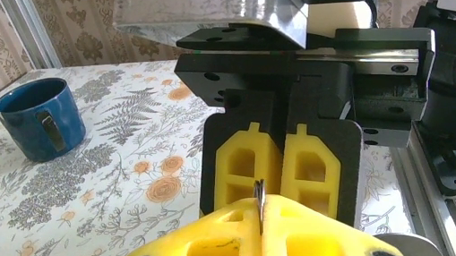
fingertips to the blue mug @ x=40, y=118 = 0.43 metres
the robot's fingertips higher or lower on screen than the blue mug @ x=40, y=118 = lower
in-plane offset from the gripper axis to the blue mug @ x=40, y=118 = left 0.27 metres, down 0.15 metres
